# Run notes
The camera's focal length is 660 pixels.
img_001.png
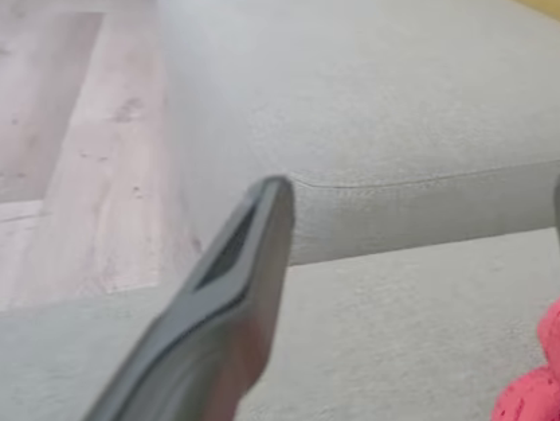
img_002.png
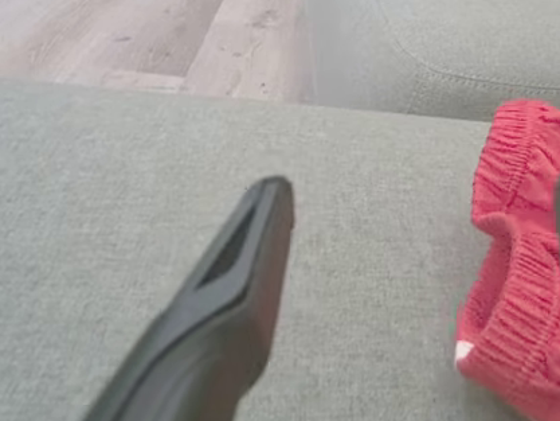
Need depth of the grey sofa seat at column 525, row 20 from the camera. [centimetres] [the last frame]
It's about 61.1 cm away.

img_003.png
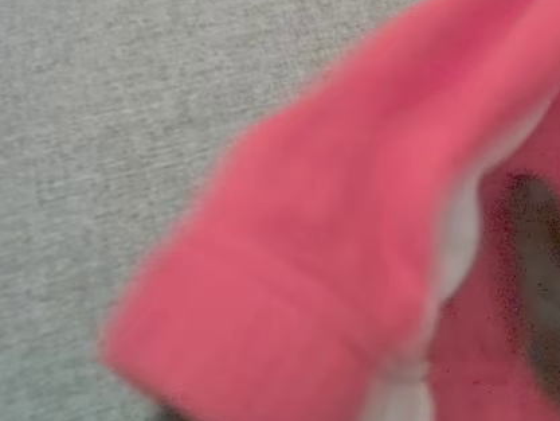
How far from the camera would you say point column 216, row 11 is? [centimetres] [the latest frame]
I'd say 15.8 cm.

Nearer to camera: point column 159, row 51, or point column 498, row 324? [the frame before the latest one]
Going with point column 498, row 324.

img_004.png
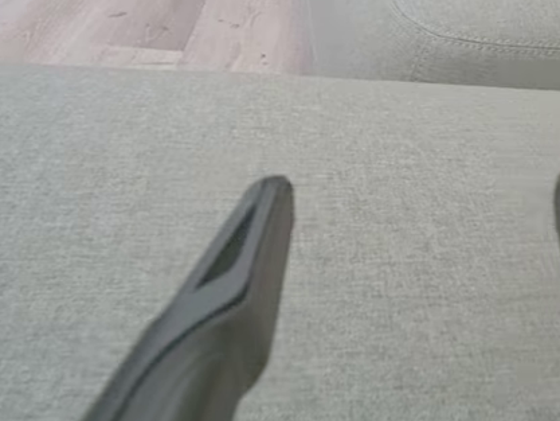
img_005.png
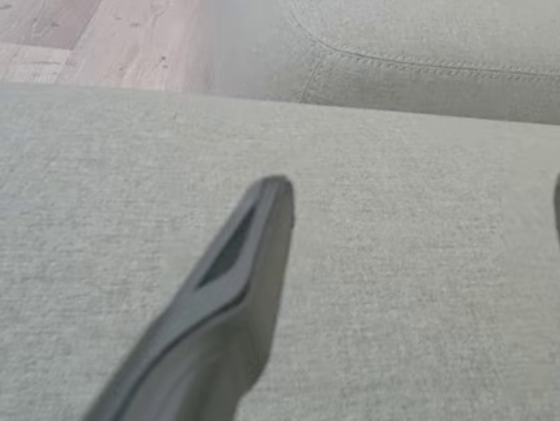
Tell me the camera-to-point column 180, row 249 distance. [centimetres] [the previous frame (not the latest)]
About 23.8 cm.

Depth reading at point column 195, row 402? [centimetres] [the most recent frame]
Maybe 7.6 cm.

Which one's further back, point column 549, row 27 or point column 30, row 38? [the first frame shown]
That would be point column 30, row 38.

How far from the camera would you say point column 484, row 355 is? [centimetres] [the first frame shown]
The depth is 29.0 cm.

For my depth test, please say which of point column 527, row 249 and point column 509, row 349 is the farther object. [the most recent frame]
Point column 527, row 249 is the more distant one.

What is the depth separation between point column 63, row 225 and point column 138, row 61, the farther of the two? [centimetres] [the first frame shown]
Roughly 67.5 cm.

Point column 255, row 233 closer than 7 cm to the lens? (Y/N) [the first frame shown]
N.

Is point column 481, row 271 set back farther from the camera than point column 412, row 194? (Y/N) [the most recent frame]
N.

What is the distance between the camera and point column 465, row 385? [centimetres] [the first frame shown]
27.4 cm.

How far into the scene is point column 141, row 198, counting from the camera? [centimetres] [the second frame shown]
It's about 29.0 cm away.

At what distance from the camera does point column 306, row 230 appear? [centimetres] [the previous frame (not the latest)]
24.6 cm.

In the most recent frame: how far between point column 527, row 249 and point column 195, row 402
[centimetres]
Estimated: 19.8 cm.

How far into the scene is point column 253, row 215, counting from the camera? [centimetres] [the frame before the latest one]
9.8 cm, roughly.

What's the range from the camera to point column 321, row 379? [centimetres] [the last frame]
That's 19.0 cm.

